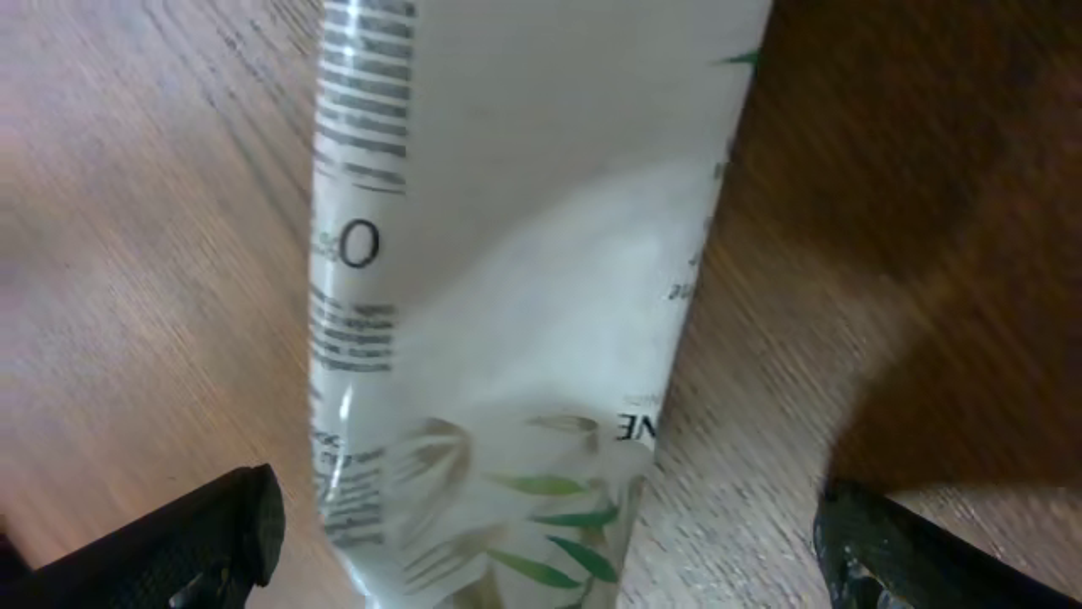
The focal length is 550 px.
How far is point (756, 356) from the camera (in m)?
0.098
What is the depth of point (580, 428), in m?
0.085
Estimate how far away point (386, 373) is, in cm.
7.4
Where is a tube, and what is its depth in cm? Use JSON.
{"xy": [509, 254], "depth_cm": 7.3}
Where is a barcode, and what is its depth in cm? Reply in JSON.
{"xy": [364, 88], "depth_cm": 6.0}
